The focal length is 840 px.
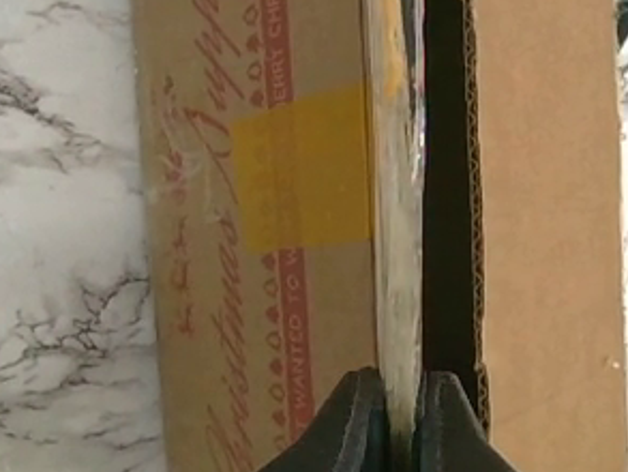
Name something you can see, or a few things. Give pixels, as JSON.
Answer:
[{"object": "express box", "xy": [543, 144]}]

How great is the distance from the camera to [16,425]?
1.089 ft

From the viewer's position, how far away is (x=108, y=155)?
35.0 cm

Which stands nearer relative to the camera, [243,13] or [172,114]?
[243,13]

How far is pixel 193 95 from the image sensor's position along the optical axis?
0.996ft

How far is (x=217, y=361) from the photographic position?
0.302 m

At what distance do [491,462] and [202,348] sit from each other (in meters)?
0.227

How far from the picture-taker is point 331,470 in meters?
0.095

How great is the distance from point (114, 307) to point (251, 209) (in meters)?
0.106

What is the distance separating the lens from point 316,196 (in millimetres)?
235

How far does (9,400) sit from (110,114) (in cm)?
11.6

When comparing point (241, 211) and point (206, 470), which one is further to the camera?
point (206, 470)

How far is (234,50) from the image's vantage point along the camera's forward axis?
0.273 metres

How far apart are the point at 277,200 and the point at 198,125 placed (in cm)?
6.2

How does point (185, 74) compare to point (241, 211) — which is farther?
point (185, 74)

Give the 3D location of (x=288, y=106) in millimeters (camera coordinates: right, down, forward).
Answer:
(-7, -37, 245)

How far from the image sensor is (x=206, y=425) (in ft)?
1.040

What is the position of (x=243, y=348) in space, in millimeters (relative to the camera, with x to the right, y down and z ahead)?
(-23, 37, 283)
